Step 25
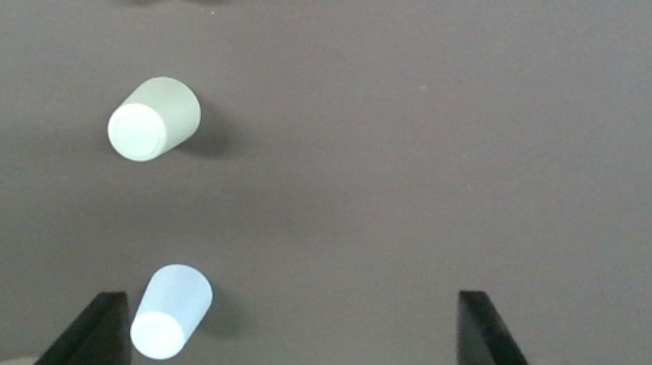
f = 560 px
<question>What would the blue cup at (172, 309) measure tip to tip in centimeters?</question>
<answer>I'd put the blue cup at (172, 309) at 10.7 cm.</answer>
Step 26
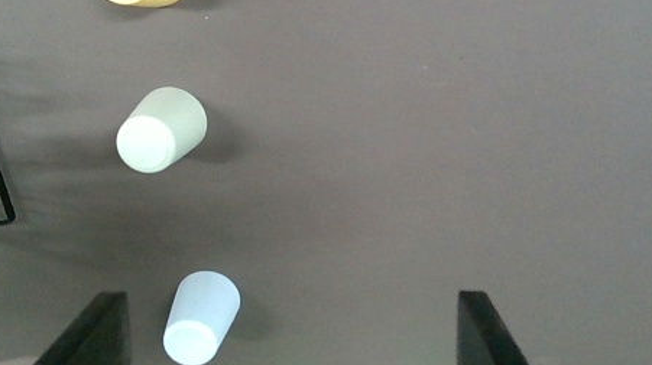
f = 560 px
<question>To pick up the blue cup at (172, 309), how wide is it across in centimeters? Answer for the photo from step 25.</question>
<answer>Approximately 6.5 cm.</answer>
